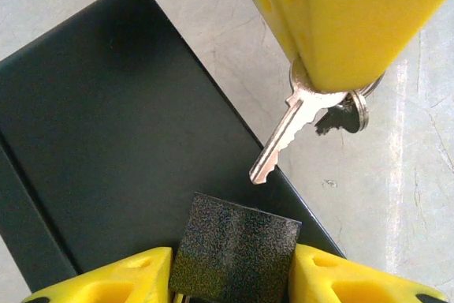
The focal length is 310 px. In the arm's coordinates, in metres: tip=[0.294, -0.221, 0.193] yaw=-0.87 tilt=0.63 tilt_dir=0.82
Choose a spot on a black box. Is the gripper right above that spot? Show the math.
Black box: pixel (99, 138)
Going straight down, the gripper lands at: (231, 264)
Gap right in the picture: about -0.042 m
Gap up in the picture: about 0.038 m
Picture right, in the arm's axes = (cos(yaw), sin(yaw)) = (cos(-0.87), sin(-0.87)) = (0.645, -0.764)
Picture up, in the arm's axes = (-sin(yaw), cos(yaw)) = (0.764, 0.645)
Move = gap right * picture right + gap up * picture up = -0.042 * (0.645, -0.764) + 0.038 * (0.764, 0.645) = (0.002, 0.057) m
Goal = tip + move = (0.294, -0.221) + (0.002, 0.057) = (0.296, -0.164) m
Length of the move = sqrt(0.002^2 + 0.057^2) = 0.057 m
Lined up (within 0.02 m)? 0.057 >= 0.02, so no
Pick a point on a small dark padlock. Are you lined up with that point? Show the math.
Small dark padlock: pixel (235, 256)
Going straight down, the gripper lands at: (231, 264)
Gap right in the picture: about 0.002 m
Gap up in the picture: about 0.004 m
Picture right, in the arm's axes = (cos(yaw), sin(yaw)) = (cos(-0.87), sin(-0.87)) = (0.645, -0.764)
Picture up, in the arm's axes = (-sin(yaw), cos(yaw)) = (0.764, 0.645)
Move = gap right * picture right + gap up * picture up = 0.002 * (0.645, -0.764) + 0.004 * (0.764, 0.645) = (0.004, 0.001) m
Goal = tip + move = (0.294, -0.221) + (0.004, 0.001) = (0.298, -0.220) m
Length of the move = sqrt(0.004^2 + 0.001^2) = 0.004 m
Lined up (within 0.02 m)? 0.004 < 0.02, so yes
